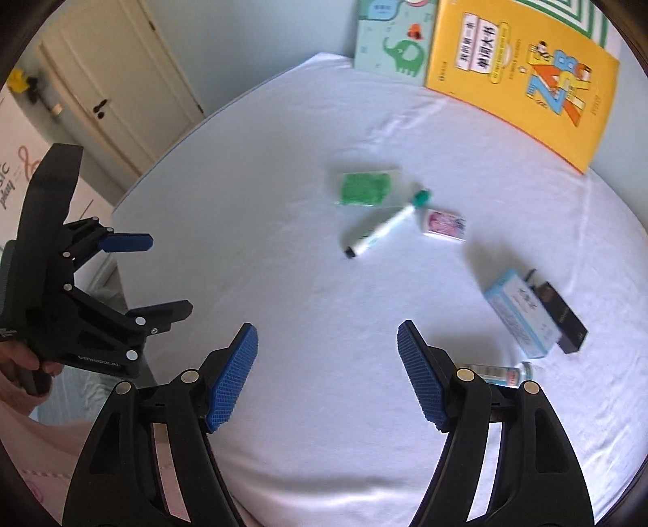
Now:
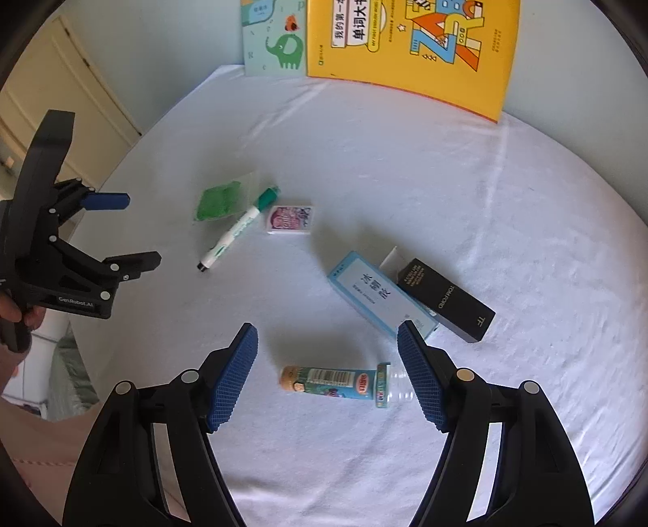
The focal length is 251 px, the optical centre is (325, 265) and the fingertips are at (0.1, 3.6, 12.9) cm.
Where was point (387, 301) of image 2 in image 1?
[534, 312]
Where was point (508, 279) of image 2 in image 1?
[589, 309]
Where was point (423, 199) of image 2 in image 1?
[541, 233]
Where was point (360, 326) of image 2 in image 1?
[500, 331]
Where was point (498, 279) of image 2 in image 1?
[584, 307]
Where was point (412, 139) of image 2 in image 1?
[529, 176]
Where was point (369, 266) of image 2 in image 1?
[522, 281]
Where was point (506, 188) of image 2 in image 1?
[590, 235]
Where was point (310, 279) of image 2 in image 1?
[464, 284]
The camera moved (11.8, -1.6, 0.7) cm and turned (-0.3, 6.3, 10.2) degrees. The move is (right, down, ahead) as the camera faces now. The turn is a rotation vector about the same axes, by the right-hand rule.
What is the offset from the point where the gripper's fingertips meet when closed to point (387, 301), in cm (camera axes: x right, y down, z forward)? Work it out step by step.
Match in image 1: (534, 312)
Lens distortion: too large to triangulate
Depth ≈ 16.3 cm
Right of the camera ≈ 4.2 cm
Down from the camera ≈ 2.4 cm
From the fingertips = (right, down, depth) − fingertips = (4.2, 2.4, 16.3) − (0.1, 3.6, 12.9) = (4.1, -1.2, 3.4) cm
Between the fingers? no
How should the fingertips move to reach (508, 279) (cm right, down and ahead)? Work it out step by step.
Match in image 1: (589, 309)
Lens distortion: too large to triangulate
Depth ≈ 17.7 cm
Right of the camera ≈ 16.1 cm
Down from the camera ≈ 1.3 cm
From the fingertips = (right, down, depth) − fingertips = (16.1, 1.3, 17.7) − (0.1, 3.6, 12.9) = (16.0, -2.3, 4.8) cm
Between the fingers? no
